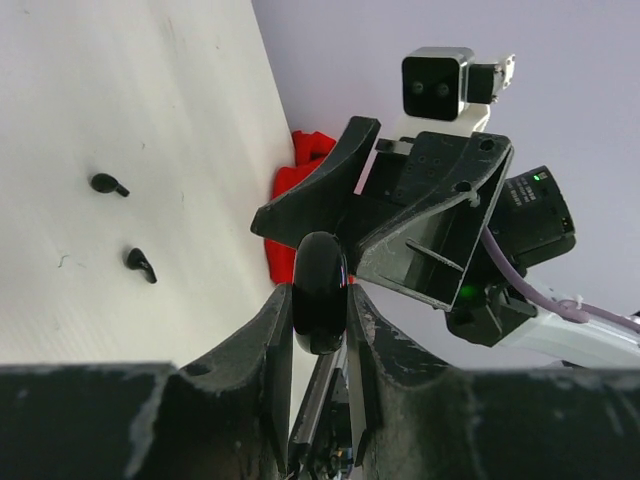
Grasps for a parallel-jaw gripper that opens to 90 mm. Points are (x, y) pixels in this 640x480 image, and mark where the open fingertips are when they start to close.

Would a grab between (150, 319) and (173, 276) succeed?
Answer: No

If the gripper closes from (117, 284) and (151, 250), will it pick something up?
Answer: Yes

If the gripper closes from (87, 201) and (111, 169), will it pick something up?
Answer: Yes

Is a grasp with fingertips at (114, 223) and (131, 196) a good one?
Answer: No

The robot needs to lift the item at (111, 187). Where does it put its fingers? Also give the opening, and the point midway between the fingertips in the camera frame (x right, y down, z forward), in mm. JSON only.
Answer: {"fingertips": [[90, 198], [109, 171]], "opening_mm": 29, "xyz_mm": [-154, -37, 264]}

